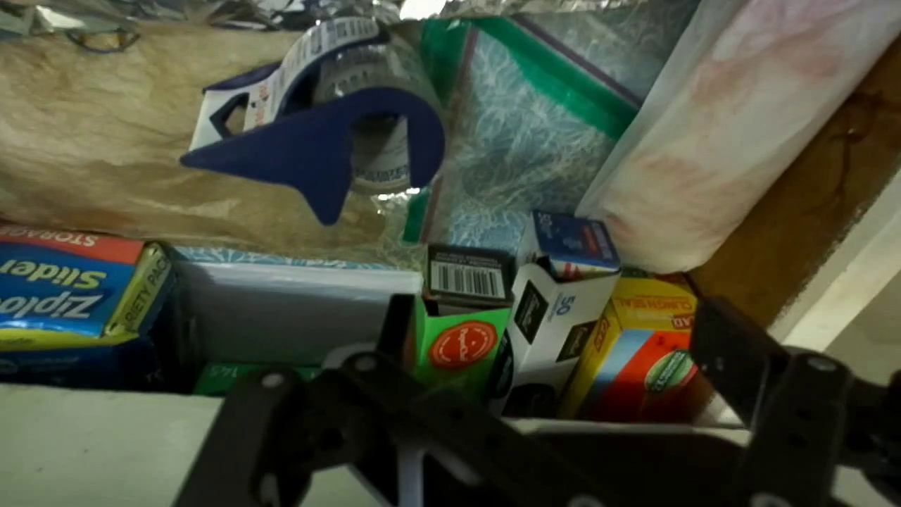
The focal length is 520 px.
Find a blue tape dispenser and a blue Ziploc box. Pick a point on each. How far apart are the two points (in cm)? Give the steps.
Blue tape dispenser: at (339, 134), depth ≈ 18.4 cm
Blue Ziploc box: at (567, 243), depth ≈ 26.3 cm
Difference in the image plane ≈ 10.5 cm
Depth difference = 26.3 − 18.4 = 7.9 cm
Straight-line distance = √(difference in the image plane² + depth difference²) = √(10.5² + 7.9²) = 13.1 cm
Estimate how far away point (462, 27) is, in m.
0.220
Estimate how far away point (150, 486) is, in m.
0.183
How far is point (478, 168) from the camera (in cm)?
26.6
